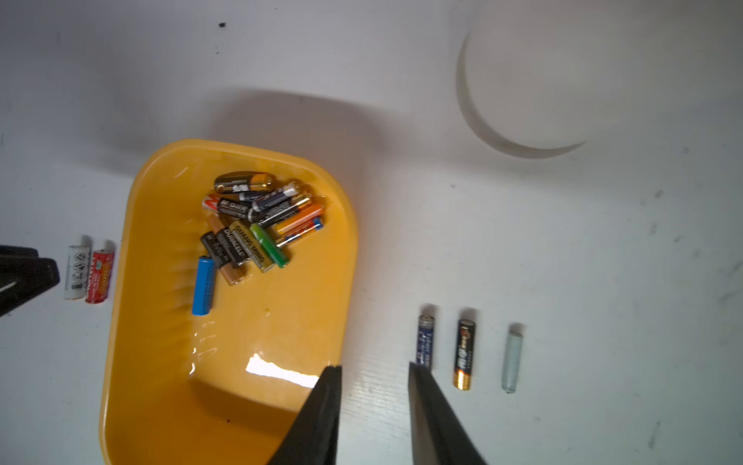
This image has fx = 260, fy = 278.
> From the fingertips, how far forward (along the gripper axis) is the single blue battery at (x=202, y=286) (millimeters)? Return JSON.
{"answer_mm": 122}
